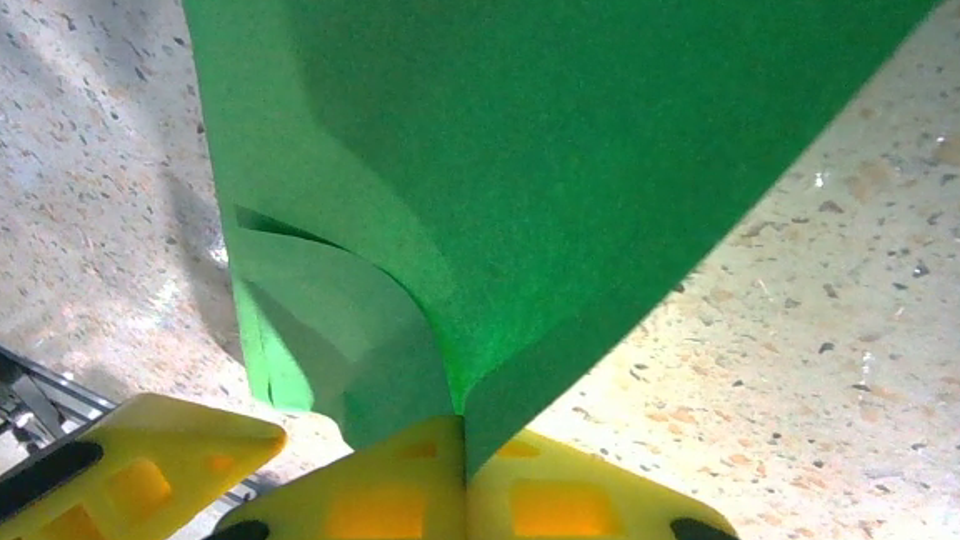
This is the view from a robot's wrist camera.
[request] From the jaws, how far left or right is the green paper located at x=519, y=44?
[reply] Right 0.6 centimetres
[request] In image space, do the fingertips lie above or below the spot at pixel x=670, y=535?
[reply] Above
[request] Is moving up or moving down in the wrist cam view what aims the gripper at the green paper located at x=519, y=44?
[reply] Up
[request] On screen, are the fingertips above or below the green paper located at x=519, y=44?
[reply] Below
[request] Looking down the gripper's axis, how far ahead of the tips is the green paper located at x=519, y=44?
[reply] Around 1.5 centimetres
